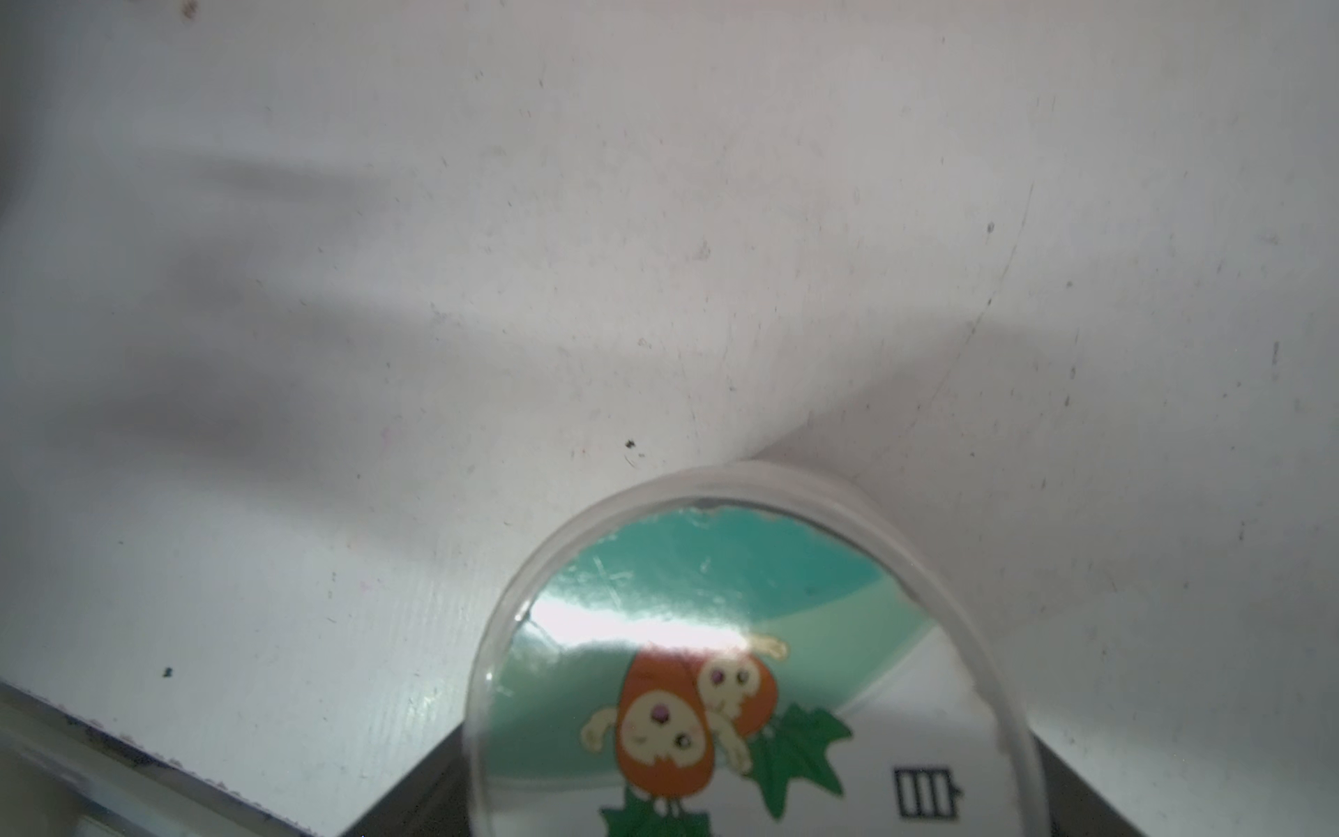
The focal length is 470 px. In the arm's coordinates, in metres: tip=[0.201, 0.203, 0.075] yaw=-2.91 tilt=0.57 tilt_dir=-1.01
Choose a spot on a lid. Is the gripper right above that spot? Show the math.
Lid: pixel (736, 672)
Going straight down, the gripper lands at: (724, 705)
Offset right in the image ≈ 0.007 m
Offset up in the image ≈ 0.019 m
Image right, in the arm's axes = (cos(yaw), sin(yaw)) = (cos(-2.91), sin(-2.91)) = (-0.973, -0.230)
Image up, in the arm's axes = (-sin(yaw), cos(yaw)) = (0.230, -0.973)
Move = offset right · image right + offset up · image up = 0.007 · (-0.973, -0.230) + 0.019 · (0.230, -0.973) = (-0.002, -0.020) m
Goal = tip + move = (0.201, 0.203) + (-0.002, -0.020) = (0.199, 0.183) m
Length of the move = √((-0.002)² + (-0.020)²) = 0.02010 m
Lined up (within 0.02 m)? 0.02010 ≥ 0.02, so no
